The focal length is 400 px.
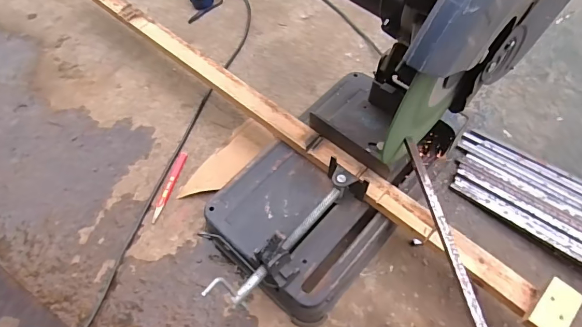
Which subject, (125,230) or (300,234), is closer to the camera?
(300,234)

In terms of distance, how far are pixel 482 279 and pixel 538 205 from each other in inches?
9.52

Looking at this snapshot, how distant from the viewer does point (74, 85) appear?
0.90 meters

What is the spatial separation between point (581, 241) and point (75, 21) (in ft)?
3.89

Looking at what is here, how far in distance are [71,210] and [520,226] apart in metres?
0.81

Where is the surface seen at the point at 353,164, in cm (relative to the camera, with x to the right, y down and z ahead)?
(10.6, 0.2, 67.7)

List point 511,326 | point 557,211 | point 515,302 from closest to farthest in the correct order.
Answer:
1. point 515,302
2. point 511,326
3. point 557,211

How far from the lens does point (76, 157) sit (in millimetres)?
804

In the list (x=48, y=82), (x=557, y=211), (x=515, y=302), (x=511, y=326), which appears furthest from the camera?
(x=48, y=82)

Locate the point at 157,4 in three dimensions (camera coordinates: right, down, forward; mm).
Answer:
(-353, -422, 1049)

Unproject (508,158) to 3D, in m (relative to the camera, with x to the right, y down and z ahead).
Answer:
(0.421, -0.009, 0.773)

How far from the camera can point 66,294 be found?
663 mm

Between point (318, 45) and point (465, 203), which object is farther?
point (318, 45)

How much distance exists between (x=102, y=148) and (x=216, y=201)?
0.31 meters

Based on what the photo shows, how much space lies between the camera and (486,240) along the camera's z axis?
0.71 meters

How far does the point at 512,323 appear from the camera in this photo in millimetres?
636

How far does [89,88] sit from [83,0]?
308 millimetres

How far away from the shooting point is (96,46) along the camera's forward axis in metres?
0.96

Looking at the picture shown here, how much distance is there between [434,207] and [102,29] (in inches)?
35.91

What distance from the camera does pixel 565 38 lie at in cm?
94.6

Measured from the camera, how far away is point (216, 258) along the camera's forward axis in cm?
69.6

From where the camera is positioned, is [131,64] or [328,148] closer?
[328,148]

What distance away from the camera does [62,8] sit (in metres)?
1.03
